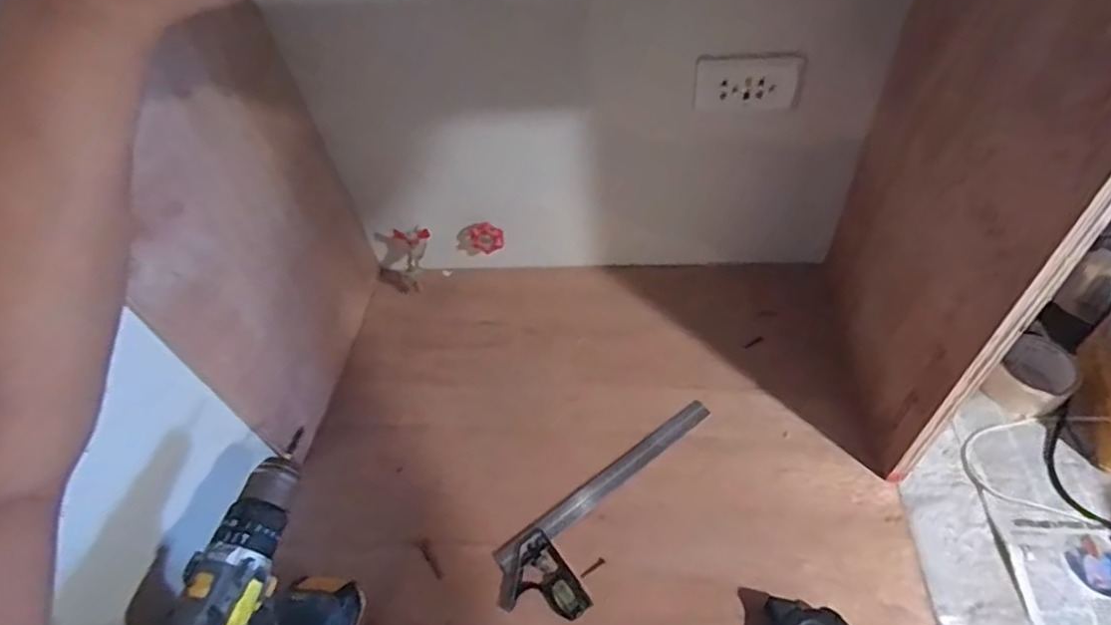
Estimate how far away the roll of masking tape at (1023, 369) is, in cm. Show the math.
Opposite edges: (1058, 344), (1007, 412)
True span ≈ 10.3 cm
Apparent span = √((1058 − 1007)² + (412 − 344)²) = 85 px
Focal length ≈ 610 px
Distance = focal length × true span / apparent span = 610 × 10.3 / 85 = 73.9 cm
